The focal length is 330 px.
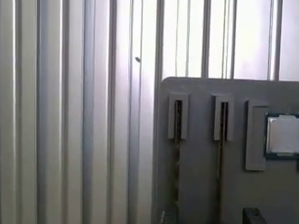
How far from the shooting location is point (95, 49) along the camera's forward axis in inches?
11.44

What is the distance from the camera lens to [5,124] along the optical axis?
0.981 feet

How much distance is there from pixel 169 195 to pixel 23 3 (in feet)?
0.668

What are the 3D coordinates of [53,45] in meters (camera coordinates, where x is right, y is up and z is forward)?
(-0.080, 0.056, 0.293)

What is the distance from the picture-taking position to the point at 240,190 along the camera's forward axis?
0.275 meters

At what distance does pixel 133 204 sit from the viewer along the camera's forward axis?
29.2 centimetres

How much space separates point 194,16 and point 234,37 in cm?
3.9

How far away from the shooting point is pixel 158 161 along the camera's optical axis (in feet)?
0.925

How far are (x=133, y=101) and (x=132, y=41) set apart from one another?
0.166ft

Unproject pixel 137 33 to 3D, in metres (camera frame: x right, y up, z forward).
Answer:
(-0.010, 0.066, 0.287)

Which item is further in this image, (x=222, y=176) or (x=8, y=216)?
(x=8, y=216)

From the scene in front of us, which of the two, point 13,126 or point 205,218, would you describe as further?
point 13,126

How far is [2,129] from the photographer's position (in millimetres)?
299

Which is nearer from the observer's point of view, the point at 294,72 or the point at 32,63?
the point at 294,72

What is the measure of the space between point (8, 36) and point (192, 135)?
0.177 meters

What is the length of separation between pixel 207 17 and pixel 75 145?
15.8 cm

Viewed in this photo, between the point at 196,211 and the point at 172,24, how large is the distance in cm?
16.1

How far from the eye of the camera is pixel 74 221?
0.972 feet

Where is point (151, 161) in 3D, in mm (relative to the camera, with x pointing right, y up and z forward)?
(2, -43, 288)

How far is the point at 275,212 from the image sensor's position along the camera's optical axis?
0.894ft

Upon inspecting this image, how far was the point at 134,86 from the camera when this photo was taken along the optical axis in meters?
0.289
